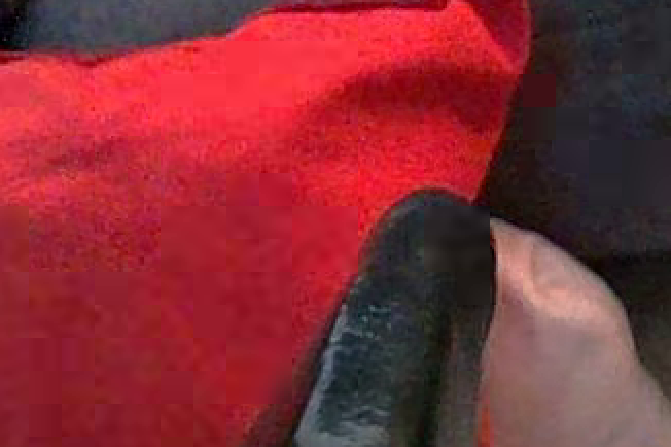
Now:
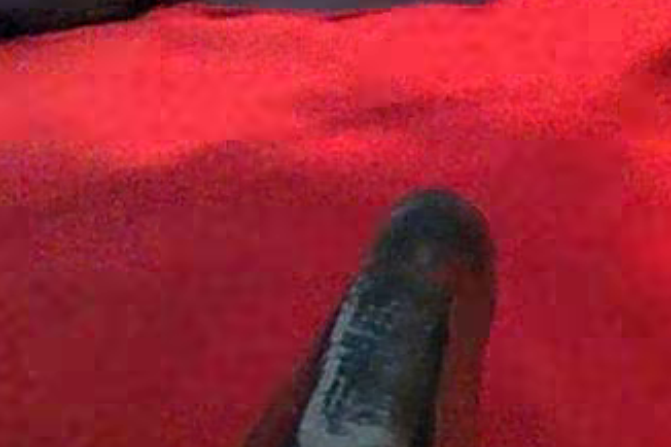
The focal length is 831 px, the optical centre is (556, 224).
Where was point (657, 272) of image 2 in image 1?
hidden
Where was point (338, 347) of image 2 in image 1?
on the gripper
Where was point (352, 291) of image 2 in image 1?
on the gripper
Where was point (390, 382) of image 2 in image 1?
on the gripper
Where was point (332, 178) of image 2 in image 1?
[29, 223]
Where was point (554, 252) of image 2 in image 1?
[233, 289]
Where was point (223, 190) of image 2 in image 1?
out of view
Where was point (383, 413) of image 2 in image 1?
on the gripper
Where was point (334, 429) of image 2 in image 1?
on the gripper
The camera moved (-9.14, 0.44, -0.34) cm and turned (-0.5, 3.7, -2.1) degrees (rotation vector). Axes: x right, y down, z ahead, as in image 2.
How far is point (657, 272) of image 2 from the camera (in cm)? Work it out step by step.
In image 1: hidden, so can't triangulate
Depth ≈ 20.4 cm
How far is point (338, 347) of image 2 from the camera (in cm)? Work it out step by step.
In image 1: it moves with the camera, so can't triangulate
Depth ≈ 6.6 cm
